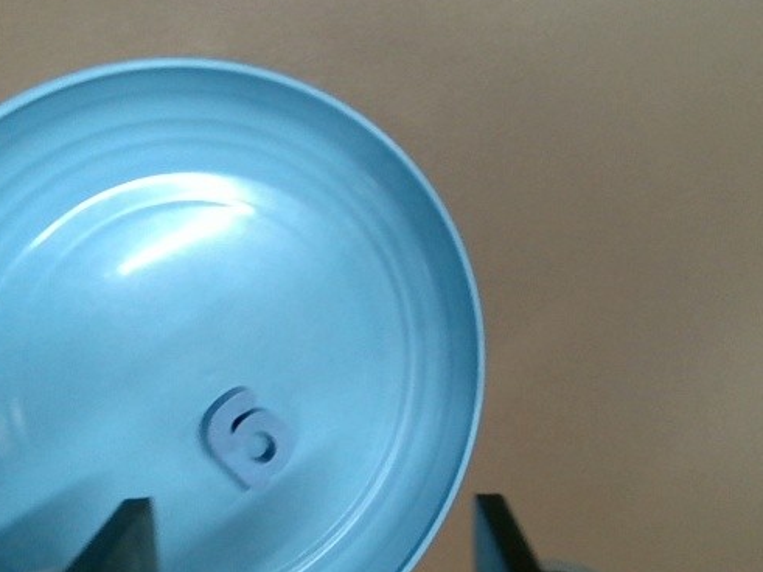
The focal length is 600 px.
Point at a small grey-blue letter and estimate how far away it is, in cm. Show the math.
Position in the image: (244, 439)
Endpoints: (213, 404), (279, 470)
Size in pixels = sqrt((279 - 213)**2 + (470 - 404)**2) = 93 px
Real size ~ 3.3 cm
Depth = focal length * real size / size in pixels = 600 * 3.3 / 93 = 21.3 cm
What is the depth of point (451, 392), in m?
0.231
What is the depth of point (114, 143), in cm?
18.2
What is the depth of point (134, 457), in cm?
19.2
